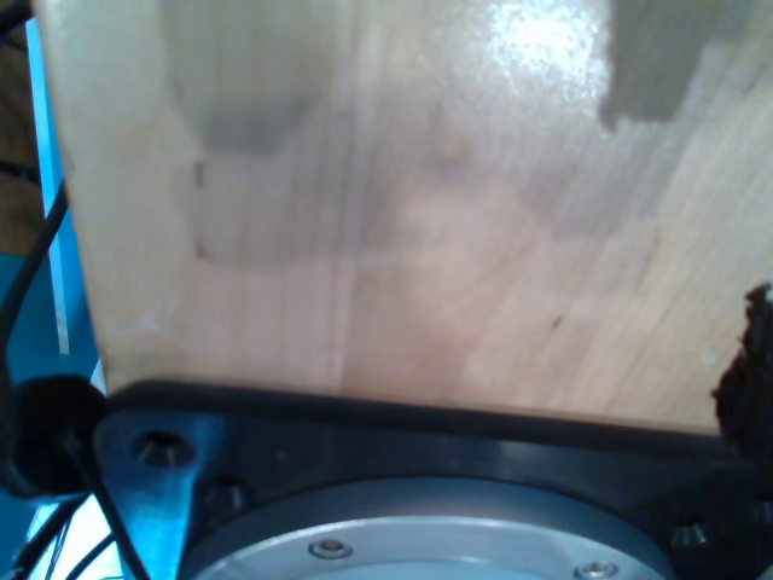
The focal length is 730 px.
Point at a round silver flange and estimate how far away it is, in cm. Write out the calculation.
Location: (388, 528)
Endpoints: (221, 529), (637, 529)
Size in pixels = 637 - 221 = 416 px
True size ~ 8.3 cm
Depth = focal length * true size / size in pixels = 730 * 8.3 / 416 = 14.6 cm
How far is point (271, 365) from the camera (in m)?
0.13
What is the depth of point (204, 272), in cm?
11.7
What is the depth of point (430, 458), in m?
0.14
